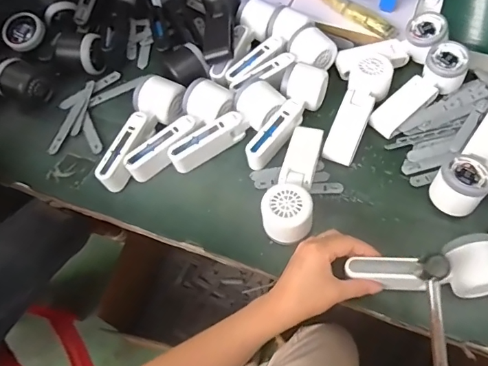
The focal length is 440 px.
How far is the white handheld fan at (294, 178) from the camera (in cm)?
53.6
